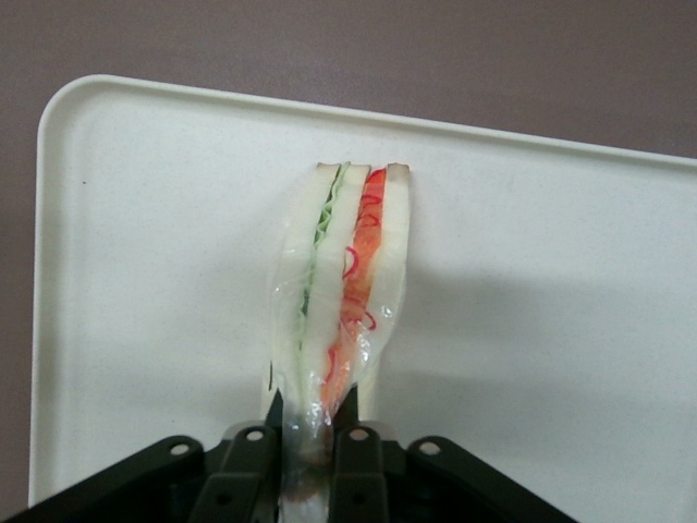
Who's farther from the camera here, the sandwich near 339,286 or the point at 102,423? The point at 102,423, I'd say.
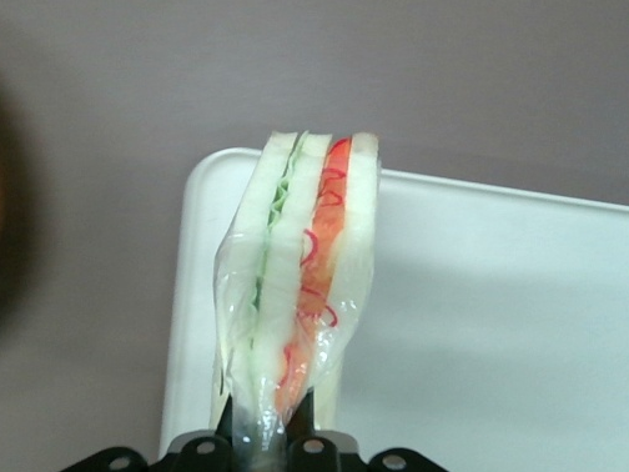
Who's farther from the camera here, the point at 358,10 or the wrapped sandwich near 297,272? The point at 358,10, I'd say.
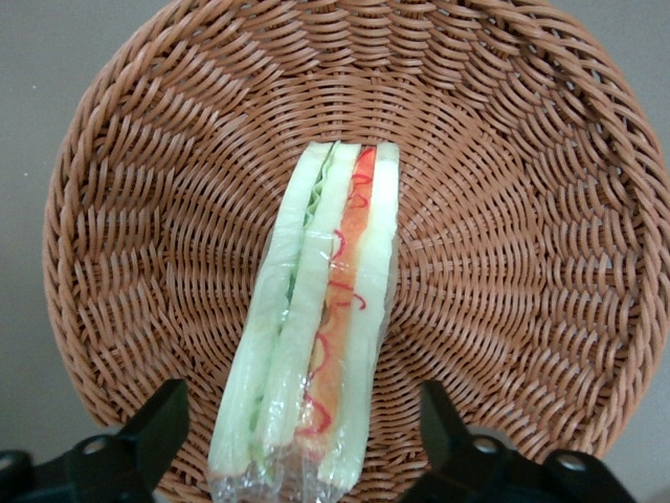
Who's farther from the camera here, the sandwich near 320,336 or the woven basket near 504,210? The woven basket, I'd say.
